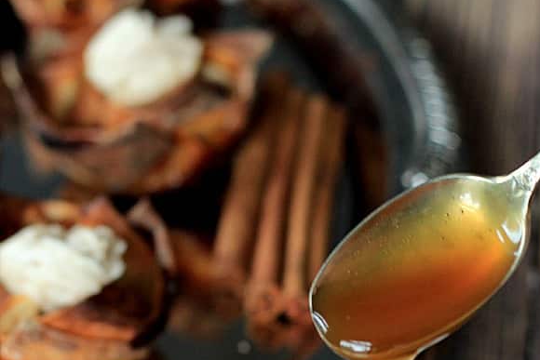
<question>Planning a pinch grasp: is the whipped cream dollop at pixel (141, 56) narrower than the 0.046 m finger gap?</question>
<answer>Yep</answer>
<question>Please work out how wide the cinnamon stick at pixel (303, 226) is. Give it in m. A rough figure will do. Leave out the unit.</question>
<answer>0.01</answer>
<question>Could you tell me how long the spoon bowl at pixel (420, 266) is in the real world, in m? A rough figure will do. Leave out the unit.</question>
<answer>0.06</answer>
<question>Please tell me the depth of the whipped cream dollop at pixel (141, 56) as seen from the camera. Give it in m. A rough figure will do. Leave out the unit.</question>
<answer>0.57</answer>
